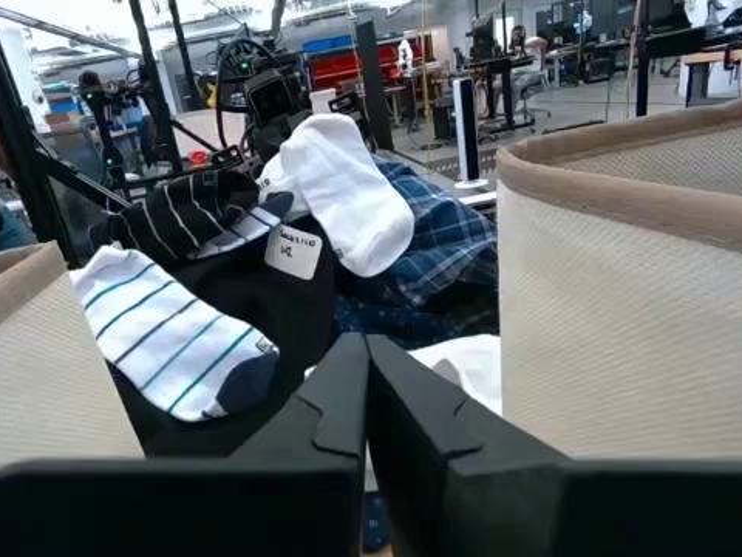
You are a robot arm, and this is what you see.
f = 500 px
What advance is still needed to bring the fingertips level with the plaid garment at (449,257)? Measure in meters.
0.303m
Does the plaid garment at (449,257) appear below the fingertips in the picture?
no
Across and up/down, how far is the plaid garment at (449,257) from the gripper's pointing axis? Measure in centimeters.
9.9cm right and 7.5cm down
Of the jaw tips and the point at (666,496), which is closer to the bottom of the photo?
the point at (666,496)
